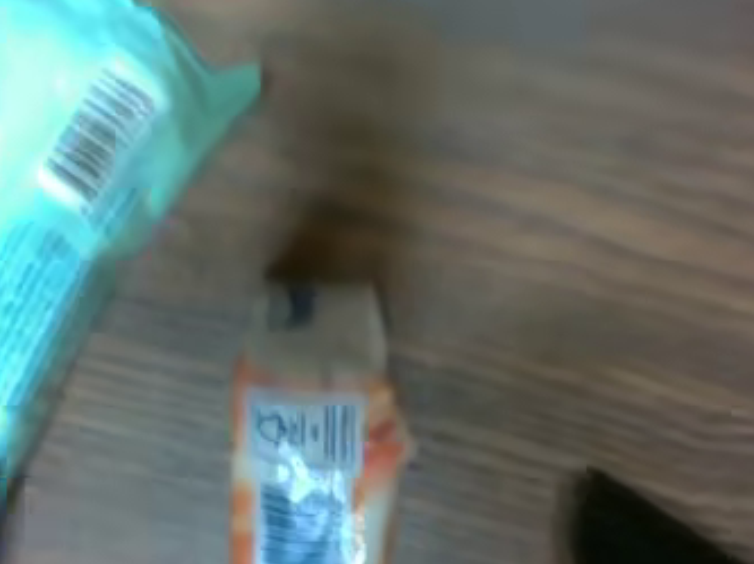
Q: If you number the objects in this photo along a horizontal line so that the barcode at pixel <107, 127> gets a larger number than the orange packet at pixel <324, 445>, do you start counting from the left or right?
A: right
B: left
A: A
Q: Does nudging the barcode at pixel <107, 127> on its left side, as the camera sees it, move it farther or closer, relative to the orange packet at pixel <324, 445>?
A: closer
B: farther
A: A
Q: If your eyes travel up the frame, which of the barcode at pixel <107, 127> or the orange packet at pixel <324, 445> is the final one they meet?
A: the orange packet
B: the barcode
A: B
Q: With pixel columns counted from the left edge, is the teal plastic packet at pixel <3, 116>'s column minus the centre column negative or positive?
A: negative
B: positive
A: A
